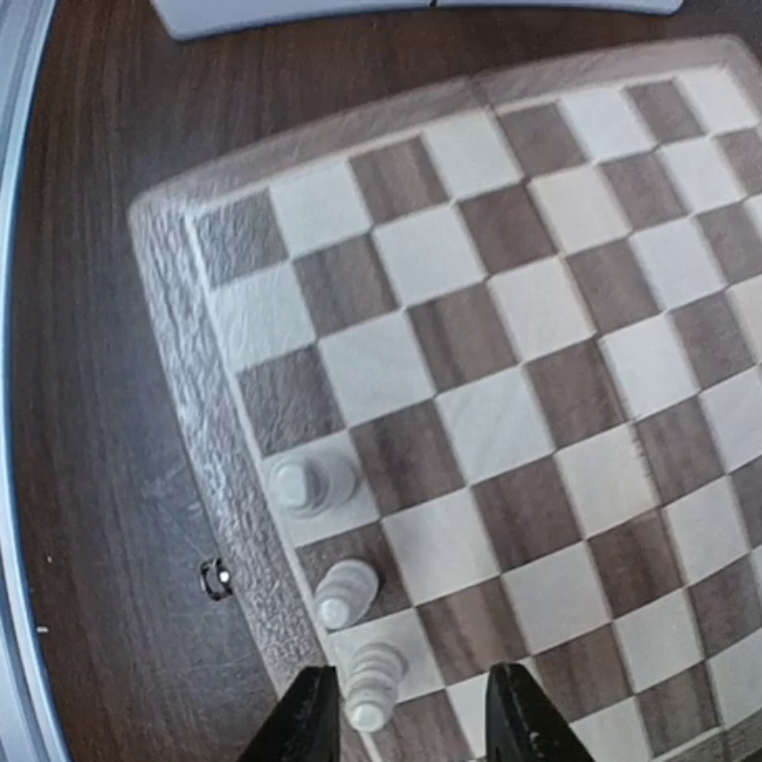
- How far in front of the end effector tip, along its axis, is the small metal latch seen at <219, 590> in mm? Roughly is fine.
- 75 mm.
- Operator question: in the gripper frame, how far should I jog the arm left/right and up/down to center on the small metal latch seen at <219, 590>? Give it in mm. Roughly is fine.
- Left by 67 mm and down by 49 mm.
